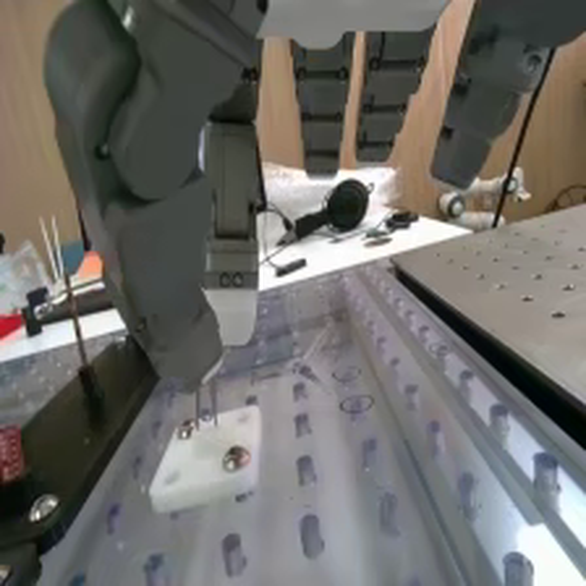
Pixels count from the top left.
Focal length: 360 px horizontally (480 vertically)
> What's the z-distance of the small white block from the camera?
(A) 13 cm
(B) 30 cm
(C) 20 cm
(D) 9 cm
(A)
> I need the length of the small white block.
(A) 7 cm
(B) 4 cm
(B)
